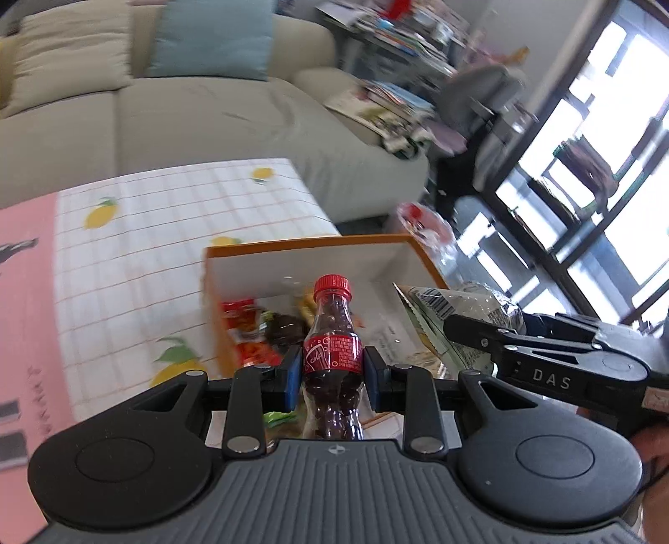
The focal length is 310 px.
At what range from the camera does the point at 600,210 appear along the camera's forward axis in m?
1.42

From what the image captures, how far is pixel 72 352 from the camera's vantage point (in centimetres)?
26.9

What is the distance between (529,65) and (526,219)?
1.11 m

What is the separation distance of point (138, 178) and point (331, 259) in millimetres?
409

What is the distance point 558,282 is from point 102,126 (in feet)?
8.26

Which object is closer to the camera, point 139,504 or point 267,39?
point 139,504

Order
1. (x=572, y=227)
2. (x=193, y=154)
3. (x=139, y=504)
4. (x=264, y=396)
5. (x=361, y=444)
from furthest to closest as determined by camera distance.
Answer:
(x=572, y=227) > (x=193, y=154) > (x=264, y=396) > (x=361, y=444) > (x=139, y=504)

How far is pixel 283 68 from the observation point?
1.11 meters

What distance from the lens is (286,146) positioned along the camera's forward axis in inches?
28.91

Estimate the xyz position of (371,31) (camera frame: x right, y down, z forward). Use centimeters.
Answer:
(16.0, -110.3, 106.0)

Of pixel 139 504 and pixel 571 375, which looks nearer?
pixel 139 504

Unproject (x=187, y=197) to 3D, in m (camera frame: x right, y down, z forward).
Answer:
(-0.262, -0.146, 0.497)

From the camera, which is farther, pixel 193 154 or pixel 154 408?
pixel 193 154

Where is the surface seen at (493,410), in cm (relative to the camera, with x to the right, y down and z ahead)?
(4.1, 3.4, 6.8)

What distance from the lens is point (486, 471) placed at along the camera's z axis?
4.8 centimetres

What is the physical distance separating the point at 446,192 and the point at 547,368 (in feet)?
4.29

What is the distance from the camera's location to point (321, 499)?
4.6cm

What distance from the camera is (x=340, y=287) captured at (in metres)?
0.17

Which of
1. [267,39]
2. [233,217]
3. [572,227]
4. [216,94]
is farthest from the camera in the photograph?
[572,227]

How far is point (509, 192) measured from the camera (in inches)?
76.74

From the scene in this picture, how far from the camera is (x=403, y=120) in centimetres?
98.2

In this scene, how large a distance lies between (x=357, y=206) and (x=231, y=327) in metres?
0.73

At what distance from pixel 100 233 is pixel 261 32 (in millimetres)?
975
